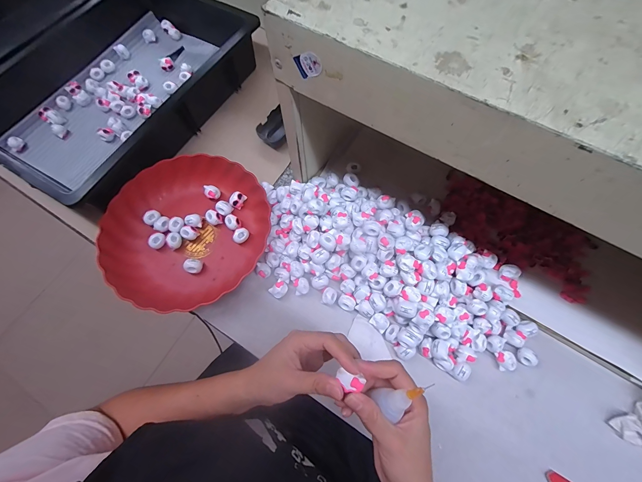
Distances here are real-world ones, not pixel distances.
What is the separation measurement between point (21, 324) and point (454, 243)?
160.0 cm

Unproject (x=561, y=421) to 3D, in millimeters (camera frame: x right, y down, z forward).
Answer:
(306, 230, 362)

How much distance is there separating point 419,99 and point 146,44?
670mm

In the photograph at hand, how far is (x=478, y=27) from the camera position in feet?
0.709

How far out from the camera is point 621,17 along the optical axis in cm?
21.6

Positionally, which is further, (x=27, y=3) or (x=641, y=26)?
(x=27, y=3)

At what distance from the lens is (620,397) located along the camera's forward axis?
370mm

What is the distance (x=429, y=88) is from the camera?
0.207 m

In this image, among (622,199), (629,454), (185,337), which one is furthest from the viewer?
(185,337)

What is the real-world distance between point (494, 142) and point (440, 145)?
41 millimetres

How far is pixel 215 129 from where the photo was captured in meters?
0.539

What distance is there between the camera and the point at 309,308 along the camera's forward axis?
426 mm

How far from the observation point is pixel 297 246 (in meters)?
0.418

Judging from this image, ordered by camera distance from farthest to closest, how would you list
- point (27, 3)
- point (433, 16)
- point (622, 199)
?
point (27, 3)
point (433, 16)
point (622, 199)

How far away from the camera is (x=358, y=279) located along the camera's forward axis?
16.41 inches

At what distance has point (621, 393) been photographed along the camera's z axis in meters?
0.372

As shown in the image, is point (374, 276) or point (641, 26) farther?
point (374, 276)

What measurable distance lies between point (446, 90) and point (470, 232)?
286mm

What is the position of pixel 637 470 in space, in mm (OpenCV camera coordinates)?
(378, 274, 339)

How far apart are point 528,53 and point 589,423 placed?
442 millimetres

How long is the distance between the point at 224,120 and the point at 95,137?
0.745 ft

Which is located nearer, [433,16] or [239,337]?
[433,16]

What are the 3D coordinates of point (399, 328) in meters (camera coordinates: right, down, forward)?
(0.107, 0.119, 0.387)
